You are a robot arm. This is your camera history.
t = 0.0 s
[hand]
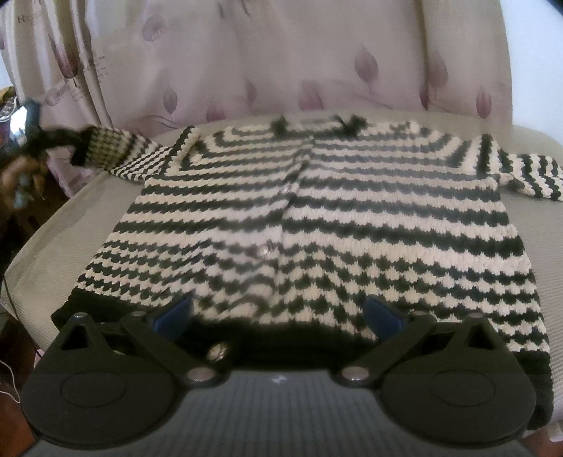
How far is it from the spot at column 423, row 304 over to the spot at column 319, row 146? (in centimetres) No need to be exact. 28
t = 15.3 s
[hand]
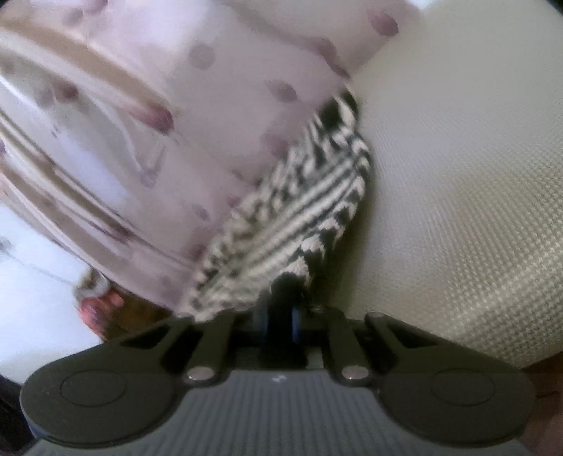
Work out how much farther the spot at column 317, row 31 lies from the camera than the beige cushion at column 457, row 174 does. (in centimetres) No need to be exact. 30
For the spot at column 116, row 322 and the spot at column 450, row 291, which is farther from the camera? spot at column 116, row 322
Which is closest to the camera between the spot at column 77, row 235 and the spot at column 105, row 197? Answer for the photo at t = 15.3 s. spot at column 105, row 197
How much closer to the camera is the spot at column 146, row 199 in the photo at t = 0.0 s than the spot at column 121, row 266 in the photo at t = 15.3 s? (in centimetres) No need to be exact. 85
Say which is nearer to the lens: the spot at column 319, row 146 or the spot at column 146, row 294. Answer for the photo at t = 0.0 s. spot at column 146, row 294
